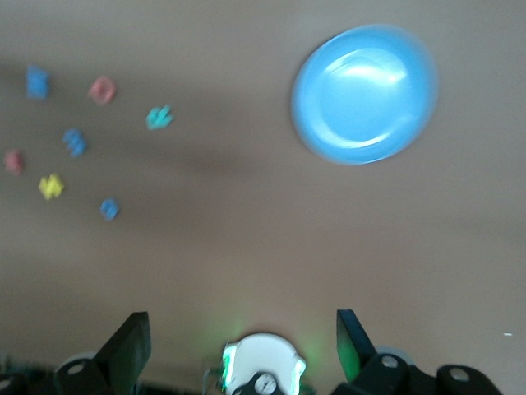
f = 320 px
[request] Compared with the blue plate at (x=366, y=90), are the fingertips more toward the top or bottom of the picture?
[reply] bottom
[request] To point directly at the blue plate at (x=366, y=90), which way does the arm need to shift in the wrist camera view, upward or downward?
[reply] up
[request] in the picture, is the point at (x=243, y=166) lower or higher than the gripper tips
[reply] higher
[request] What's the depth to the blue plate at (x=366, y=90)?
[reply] 0.482 m
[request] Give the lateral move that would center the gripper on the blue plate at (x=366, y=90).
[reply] 0.168 m to the right
